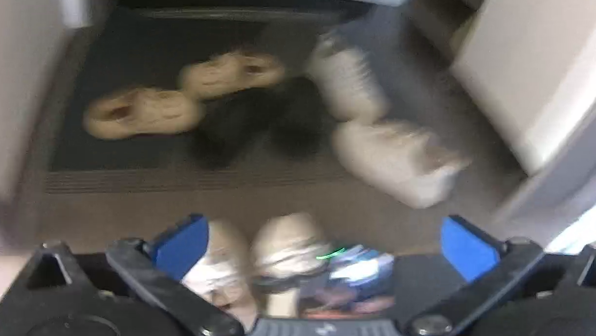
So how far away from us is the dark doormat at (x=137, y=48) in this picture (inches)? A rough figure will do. 38 inches
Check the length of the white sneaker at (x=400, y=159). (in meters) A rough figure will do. 0.31 meters
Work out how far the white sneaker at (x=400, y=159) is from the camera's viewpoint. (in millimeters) 794 millimeters
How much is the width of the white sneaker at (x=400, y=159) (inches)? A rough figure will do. 6 inches
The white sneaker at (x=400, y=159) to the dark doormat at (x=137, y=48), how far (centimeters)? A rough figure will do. 81 centimeters
